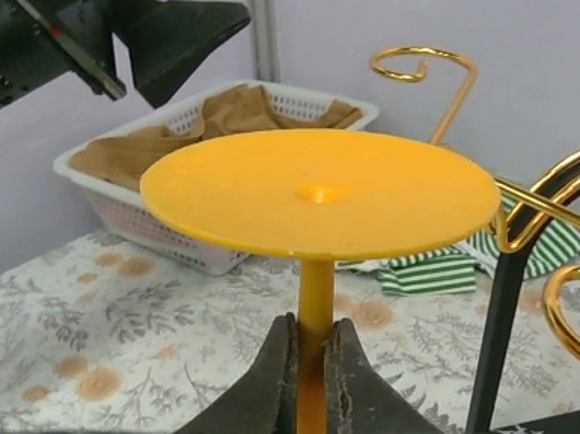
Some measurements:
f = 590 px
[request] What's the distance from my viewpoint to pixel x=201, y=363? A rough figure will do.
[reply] 54 centimetres
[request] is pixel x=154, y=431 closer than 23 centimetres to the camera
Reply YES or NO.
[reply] NO
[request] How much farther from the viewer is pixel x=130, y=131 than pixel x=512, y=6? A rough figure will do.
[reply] 14 centimetres
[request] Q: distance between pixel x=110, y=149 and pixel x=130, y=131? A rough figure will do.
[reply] 5 centimetres
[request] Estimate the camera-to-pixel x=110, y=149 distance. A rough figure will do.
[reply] 73 centimetres
